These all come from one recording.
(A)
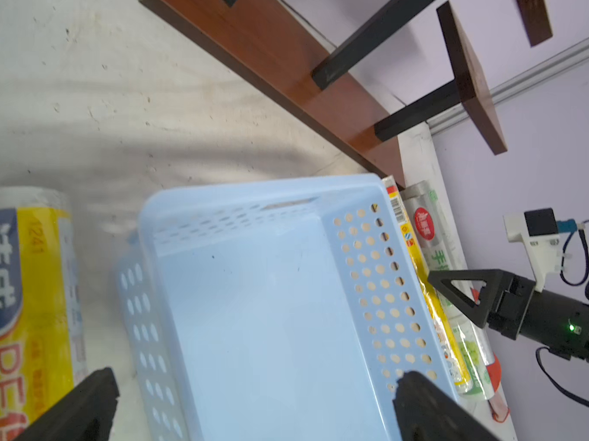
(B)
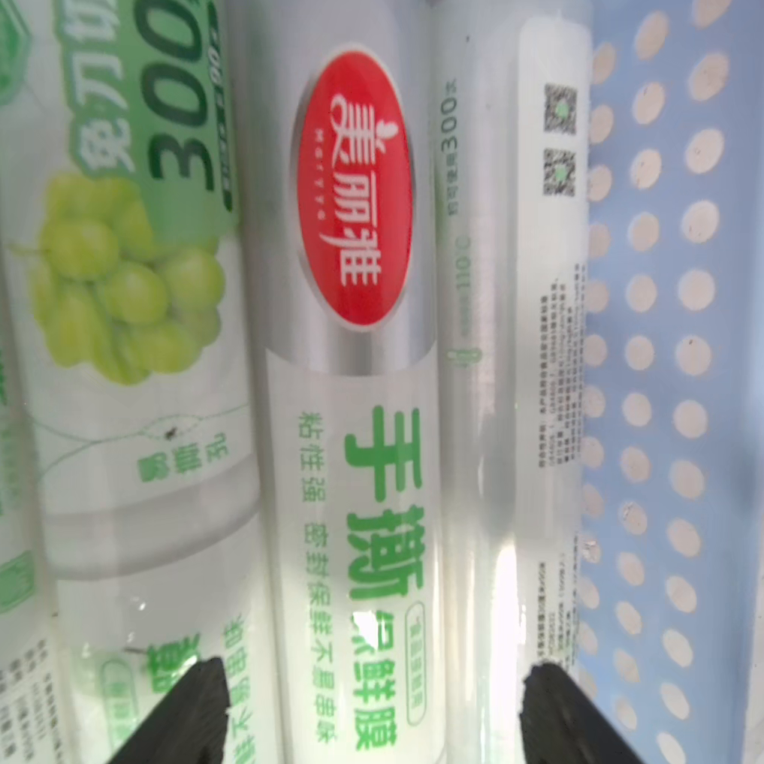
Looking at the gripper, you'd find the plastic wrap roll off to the right in this shot.
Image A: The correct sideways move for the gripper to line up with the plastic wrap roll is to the left.
